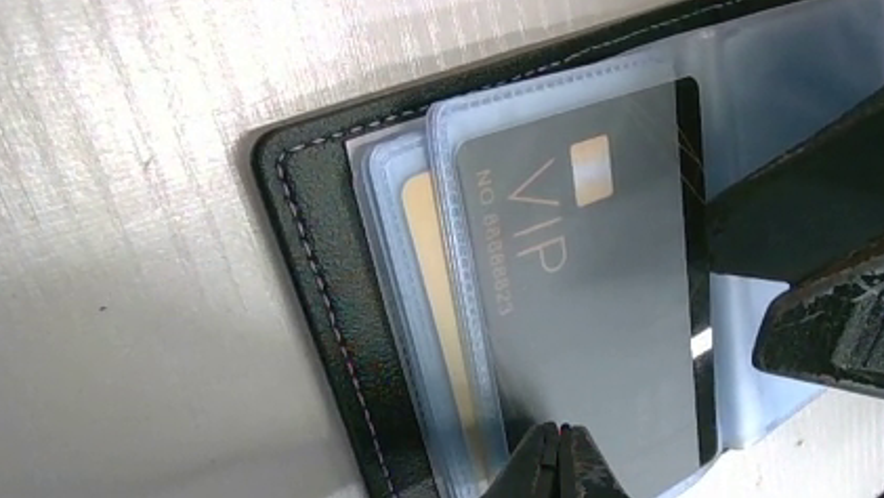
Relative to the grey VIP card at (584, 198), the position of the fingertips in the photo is lower.
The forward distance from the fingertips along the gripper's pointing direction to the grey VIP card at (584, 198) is 1.3 inches.
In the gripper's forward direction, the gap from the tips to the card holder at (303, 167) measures 0.5 inches.
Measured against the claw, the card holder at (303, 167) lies left.
